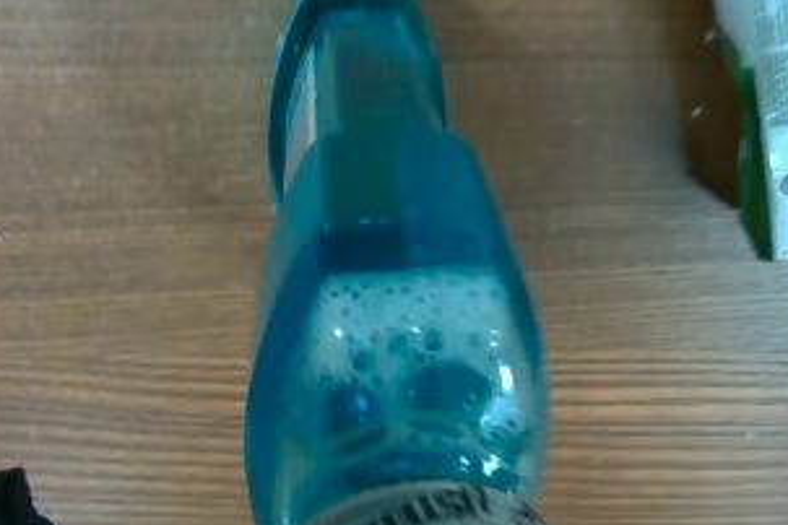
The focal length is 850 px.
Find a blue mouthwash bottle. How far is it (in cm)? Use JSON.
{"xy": [399, 383], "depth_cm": 9.0}
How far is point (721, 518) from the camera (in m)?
0.325
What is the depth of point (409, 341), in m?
0.089
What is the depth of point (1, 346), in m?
0.243
